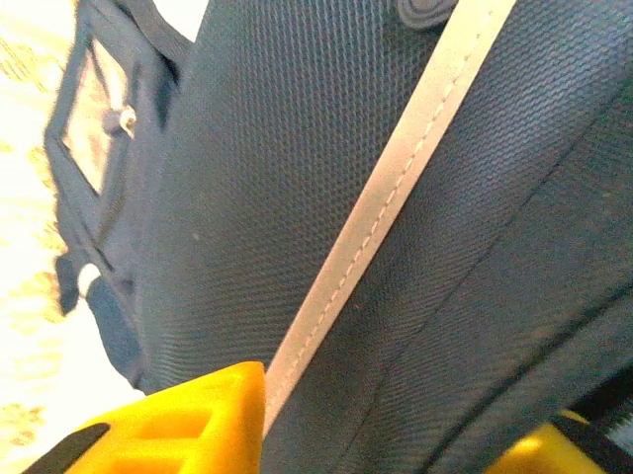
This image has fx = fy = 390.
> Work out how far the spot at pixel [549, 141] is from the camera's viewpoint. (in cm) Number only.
6.5
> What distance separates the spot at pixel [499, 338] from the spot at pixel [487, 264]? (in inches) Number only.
0.5
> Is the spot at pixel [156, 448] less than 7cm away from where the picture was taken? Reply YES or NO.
YES
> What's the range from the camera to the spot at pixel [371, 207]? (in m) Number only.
0.086
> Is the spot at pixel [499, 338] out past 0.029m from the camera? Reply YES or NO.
YES
